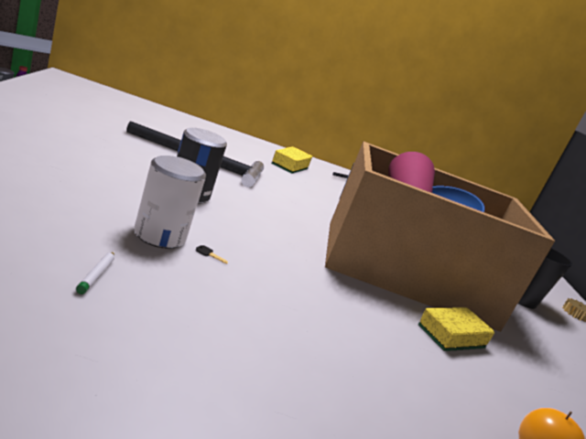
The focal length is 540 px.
The spot at pixel 362,152 is at a depth of 923 mm.
The distance between the lens and the spot at pixel 397,279 is 842 mm.
In this image, the depth of the hammer near 174,143 is roughly 1087 mm.
From where the picture was taken, the can near 168,201 is about 698 mm away.
The marker near 95,273 lies at a distance from the can near 168,201 of about 139 mm.
The distance from the camera to the sponge near 455,328 comes out to 742 mm.
